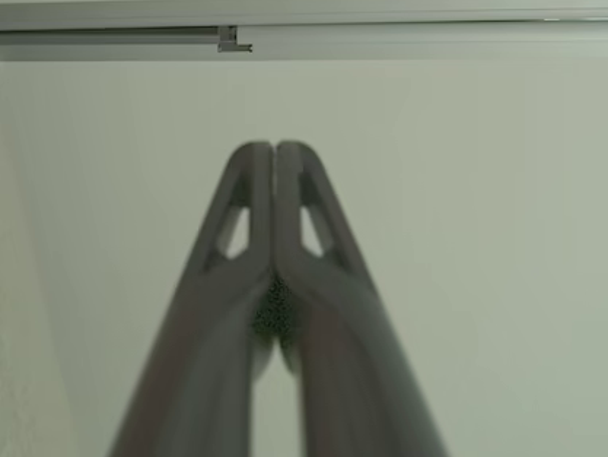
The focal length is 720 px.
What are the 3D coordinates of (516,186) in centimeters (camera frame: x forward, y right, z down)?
(81.0, 23.9, -4.8)

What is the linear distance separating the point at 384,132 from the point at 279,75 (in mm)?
131

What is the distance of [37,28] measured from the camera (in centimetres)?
70.1

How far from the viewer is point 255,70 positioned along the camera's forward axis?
2.405ft

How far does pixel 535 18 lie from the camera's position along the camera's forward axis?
0.700 metres

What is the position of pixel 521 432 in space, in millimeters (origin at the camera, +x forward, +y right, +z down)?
(1025, 294, 274)

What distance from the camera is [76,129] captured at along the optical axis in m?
0.772

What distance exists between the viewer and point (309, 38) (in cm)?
71.1

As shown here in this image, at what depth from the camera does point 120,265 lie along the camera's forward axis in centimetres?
87.7

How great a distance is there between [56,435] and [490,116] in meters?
0.520

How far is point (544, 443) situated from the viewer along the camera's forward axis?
1034 millimetres

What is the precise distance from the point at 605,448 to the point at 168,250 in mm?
662

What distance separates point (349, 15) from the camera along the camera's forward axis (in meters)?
0.695

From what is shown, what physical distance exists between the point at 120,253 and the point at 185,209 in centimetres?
10.6

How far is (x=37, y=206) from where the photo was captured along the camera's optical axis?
82.8cm

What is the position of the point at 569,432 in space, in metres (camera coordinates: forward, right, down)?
(1.023, 0.359, 0.274)
